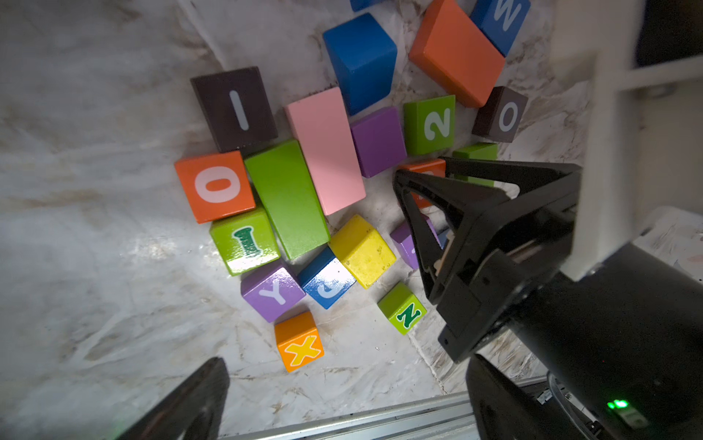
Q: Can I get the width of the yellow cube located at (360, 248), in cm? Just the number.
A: 3.8
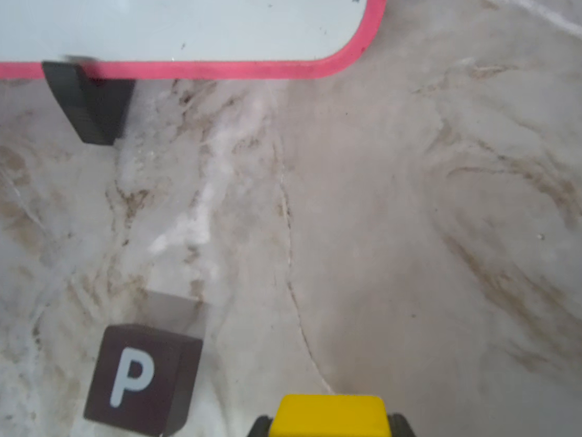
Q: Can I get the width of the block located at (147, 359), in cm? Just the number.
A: 3.3
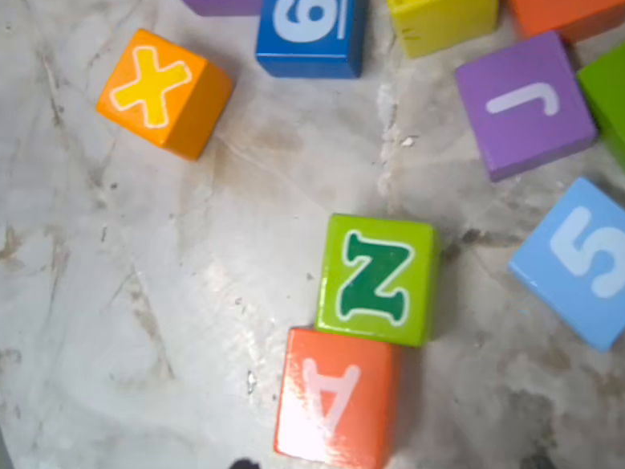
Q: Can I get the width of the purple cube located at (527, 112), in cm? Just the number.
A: 2.9
